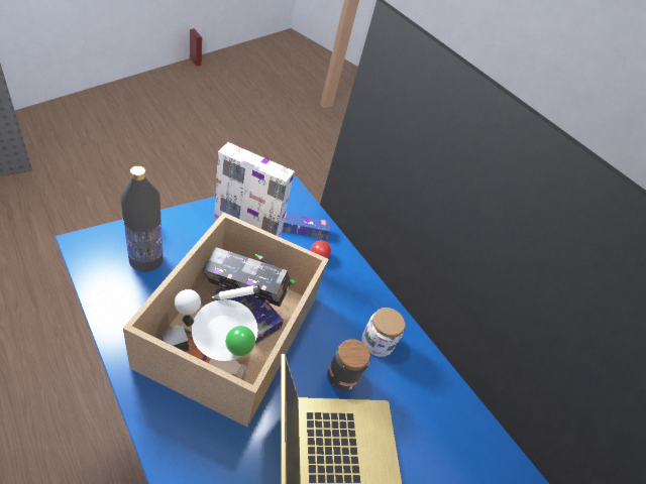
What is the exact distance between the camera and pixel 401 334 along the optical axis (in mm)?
1179

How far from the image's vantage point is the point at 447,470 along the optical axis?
1.062 metres

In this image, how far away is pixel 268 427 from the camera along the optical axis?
1.044m

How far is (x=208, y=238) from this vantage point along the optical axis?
116.1 centimetres

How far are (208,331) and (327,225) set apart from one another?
1.747 feet

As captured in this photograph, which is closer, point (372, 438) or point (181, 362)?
point (181, 362)

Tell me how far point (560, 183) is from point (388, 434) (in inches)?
26.78

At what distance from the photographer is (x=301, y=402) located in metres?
1.085

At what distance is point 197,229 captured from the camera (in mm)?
1392

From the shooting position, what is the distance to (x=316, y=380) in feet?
3.751

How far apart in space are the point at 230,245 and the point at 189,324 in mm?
287

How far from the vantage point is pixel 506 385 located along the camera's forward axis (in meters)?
1.329

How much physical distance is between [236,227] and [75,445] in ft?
3.922

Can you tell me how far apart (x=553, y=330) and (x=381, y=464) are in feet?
1.728

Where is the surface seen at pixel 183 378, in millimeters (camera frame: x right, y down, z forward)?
(-296, 289, 995)

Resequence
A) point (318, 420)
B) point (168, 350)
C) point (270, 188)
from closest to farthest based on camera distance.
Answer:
1. point (168, 350)
2. point (318, 420)
3. point (270, 188)

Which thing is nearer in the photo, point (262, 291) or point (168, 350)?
point (168, 350)

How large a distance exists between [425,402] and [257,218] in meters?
0.643

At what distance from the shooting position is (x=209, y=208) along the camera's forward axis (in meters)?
1.461

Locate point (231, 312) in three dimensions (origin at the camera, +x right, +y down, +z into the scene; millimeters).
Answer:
(-218, 167, 1121)

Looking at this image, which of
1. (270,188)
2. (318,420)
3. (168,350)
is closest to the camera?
(168,350)

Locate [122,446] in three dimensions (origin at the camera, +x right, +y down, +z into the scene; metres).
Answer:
(-0.764, 0.780, 1.795)

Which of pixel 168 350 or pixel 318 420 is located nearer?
pixel 168 350
